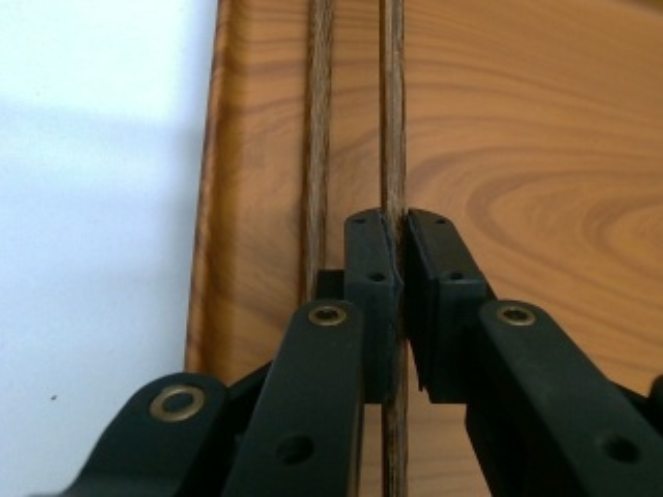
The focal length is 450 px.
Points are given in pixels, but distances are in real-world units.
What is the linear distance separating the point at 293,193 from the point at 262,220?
1.2cm

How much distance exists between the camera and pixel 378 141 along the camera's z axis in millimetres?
134

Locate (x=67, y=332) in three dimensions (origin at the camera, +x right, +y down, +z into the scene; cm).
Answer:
(-5.9, 1.9, 10.5)

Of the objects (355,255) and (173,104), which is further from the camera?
(173,104)

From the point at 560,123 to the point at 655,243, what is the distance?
0.184 feet

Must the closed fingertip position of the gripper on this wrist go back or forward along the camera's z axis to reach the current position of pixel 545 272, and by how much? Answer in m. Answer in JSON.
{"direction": "forward", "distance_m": 0.028}

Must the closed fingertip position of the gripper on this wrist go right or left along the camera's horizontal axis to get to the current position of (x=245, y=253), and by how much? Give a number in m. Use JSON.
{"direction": "left", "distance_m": 0.040}

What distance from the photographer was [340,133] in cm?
13.1

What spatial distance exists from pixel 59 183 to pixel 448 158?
107 mm

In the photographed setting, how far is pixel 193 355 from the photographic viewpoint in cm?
10.1

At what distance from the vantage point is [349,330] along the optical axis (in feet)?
0.227

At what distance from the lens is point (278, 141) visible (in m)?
0.127

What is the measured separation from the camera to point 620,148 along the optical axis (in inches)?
6.44

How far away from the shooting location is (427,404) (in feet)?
0.361

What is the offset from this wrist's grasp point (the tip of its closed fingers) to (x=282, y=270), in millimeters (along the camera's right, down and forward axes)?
(-30, 4, 5)

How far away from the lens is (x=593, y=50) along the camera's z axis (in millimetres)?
175

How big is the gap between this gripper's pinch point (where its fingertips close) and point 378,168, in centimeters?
3.3

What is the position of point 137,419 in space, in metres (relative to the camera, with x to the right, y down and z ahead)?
(-0.024, 0.021, 0.057)

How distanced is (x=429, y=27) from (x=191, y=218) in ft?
0.339

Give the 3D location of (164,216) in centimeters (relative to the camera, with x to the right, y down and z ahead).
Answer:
(-4.2, -0.8, 11.8)

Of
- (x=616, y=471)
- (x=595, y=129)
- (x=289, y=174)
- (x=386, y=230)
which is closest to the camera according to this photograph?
(x=616, y=471)

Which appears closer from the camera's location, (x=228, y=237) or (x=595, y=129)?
(x=228, y=237)

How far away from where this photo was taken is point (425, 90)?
0.145 m

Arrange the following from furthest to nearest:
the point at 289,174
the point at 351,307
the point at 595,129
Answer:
the point at 595,129
the point at 289,174
the point at 351,307

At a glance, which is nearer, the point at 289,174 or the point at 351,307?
the point at 351,307

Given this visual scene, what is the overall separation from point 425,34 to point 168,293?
0.117m

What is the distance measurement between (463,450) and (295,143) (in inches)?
3.73
